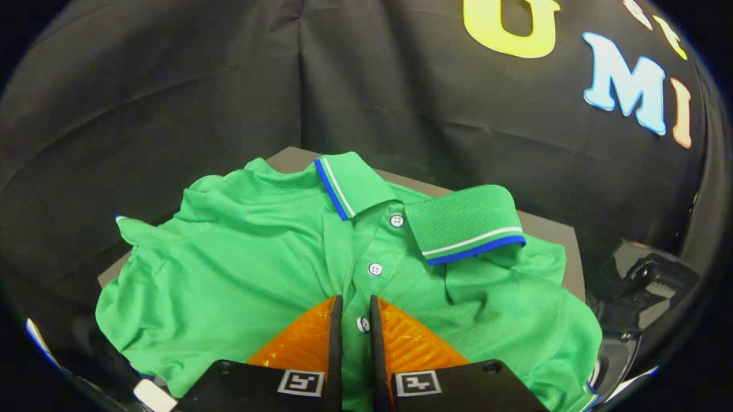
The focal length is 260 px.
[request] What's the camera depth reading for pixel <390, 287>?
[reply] 158 mm
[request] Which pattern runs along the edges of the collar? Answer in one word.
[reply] Stripes
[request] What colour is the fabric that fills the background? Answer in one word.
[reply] Black
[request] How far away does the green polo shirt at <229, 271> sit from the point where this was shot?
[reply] 161 mm
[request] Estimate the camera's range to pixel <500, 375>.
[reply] 57 mm
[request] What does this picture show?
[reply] A green collared shirt lies spread out in front of a gripper with orange fingers, with dark fabric and colourful letters behind it.
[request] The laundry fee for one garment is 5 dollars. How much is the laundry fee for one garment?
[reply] The laundry fee is 5 dollars.
